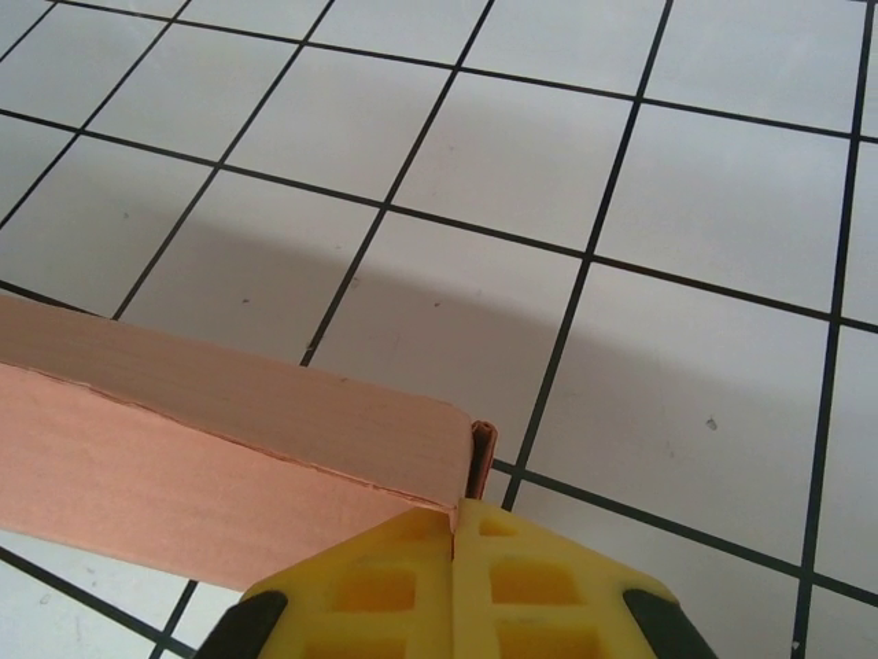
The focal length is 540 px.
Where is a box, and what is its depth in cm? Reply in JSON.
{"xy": [199, 460], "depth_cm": 9.4}
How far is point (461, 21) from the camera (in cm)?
31.8
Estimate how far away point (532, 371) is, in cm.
22.0
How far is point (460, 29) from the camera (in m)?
0.315
